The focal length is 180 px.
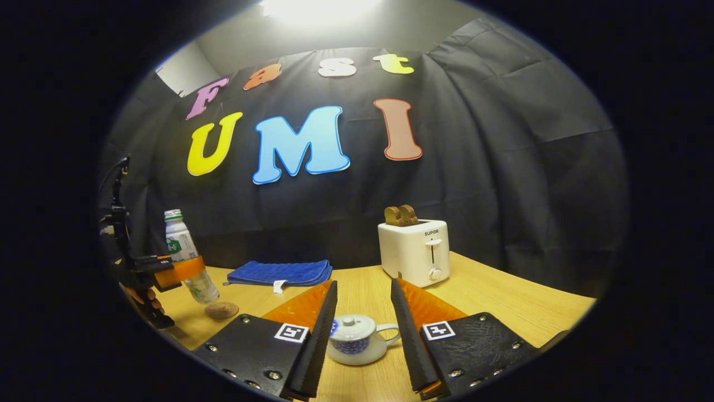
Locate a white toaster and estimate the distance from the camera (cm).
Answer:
(415, 251), 34.6 cm

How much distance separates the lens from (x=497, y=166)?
462 mm

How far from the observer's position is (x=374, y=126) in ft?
2.053

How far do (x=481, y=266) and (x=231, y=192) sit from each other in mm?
872

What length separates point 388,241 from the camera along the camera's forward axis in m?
0.446

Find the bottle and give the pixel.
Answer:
(180, 240)

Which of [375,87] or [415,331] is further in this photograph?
[375,87]

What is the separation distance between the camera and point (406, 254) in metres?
0.356

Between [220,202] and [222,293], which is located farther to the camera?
[220,202]

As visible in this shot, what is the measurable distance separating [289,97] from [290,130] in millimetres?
233

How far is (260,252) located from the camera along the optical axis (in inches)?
22.86

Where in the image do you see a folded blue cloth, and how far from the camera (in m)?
(276, 273), 0.492 m

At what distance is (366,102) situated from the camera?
64.1 centimetres

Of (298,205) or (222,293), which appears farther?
(298,205)

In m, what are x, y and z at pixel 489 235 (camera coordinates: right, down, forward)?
(0.455, 0.116, 0.489)

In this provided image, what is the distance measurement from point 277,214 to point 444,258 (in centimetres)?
53.3

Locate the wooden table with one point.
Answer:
(502, 312)

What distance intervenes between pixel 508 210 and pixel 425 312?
57.3cm

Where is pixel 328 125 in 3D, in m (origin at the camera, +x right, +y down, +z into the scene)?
(-0.113, -0.342, 0.609)

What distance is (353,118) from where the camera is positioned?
62.4 centimetres

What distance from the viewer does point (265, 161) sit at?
57.2cm

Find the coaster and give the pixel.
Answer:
[221, 310]
